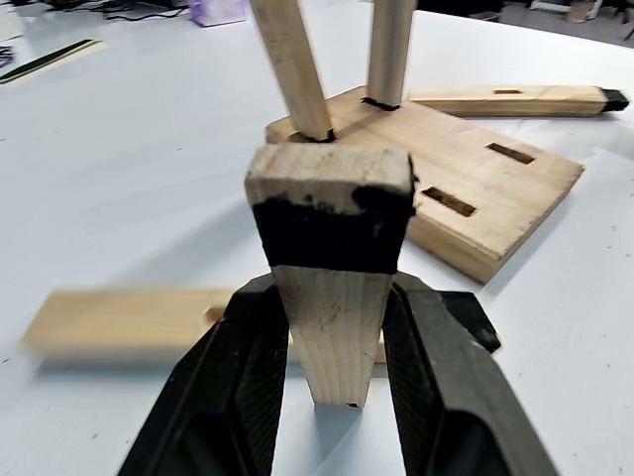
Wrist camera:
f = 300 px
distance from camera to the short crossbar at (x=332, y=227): 5.9 cm
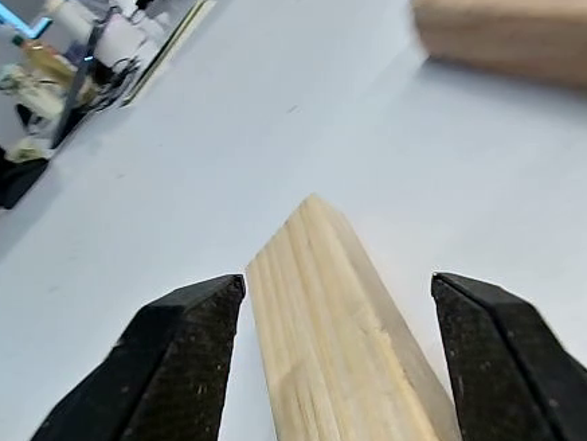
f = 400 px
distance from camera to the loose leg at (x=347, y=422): 9.2 cm
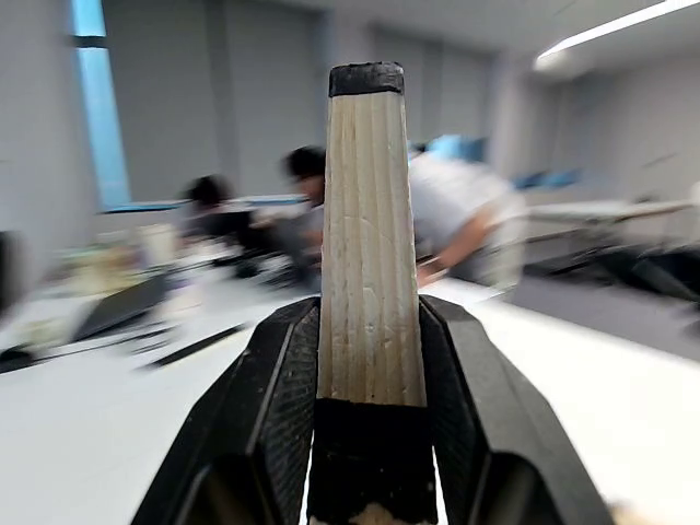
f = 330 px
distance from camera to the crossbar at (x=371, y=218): 9.7 cm
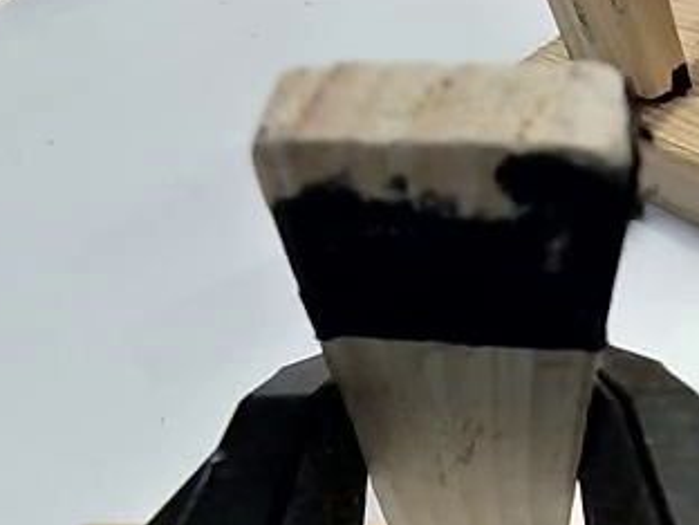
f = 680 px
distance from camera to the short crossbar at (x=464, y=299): 6.1 cm
